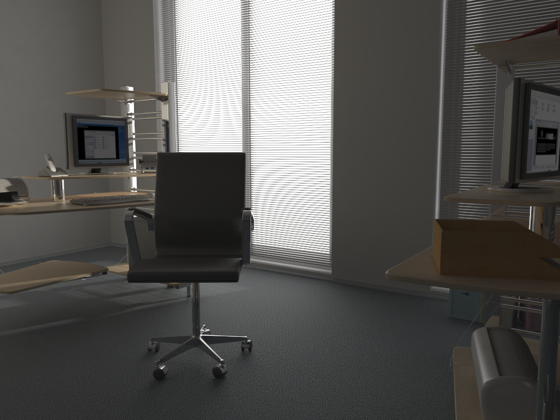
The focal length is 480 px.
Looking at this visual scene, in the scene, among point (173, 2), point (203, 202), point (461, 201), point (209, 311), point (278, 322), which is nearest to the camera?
point (461, 201)

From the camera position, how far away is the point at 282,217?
14.4 feet

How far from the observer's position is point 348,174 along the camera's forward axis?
3.78 metres

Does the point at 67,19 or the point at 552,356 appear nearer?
the point at 552,356

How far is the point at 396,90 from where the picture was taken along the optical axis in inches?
138

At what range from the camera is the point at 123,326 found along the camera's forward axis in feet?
9.62

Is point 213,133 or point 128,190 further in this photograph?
point 213,133

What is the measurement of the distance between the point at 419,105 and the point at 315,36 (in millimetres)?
1068

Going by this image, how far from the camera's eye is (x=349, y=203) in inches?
149

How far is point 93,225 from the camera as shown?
17.3 ft

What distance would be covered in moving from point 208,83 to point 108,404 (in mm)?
3222

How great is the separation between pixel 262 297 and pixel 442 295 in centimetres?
129

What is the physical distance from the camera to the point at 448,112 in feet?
11.1

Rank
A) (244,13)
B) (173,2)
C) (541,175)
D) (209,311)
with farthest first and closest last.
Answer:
(173,2)
(244,13)
(209,311)
(541,175)

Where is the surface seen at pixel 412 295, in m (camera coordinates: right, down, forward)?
(0.97, 0.62, 3.56)

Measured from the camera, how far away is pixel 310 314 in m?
3.14

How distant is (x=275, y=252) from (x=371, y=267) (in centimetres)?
102

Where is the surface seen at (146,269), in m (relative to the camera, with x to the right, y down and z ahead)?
(-0.58, 0.26, 2.12)

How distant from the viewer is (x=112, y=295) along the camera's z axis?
3567mm

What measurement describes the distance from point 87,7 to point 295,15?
2.44 m

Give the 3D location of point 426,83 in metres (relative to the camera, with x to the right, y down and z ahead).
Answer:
(1.02, -0.88, 3.37)

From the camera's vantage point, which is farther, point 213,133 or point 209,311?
point 213,133

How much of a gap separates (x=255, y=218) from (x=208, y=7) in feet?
6.50
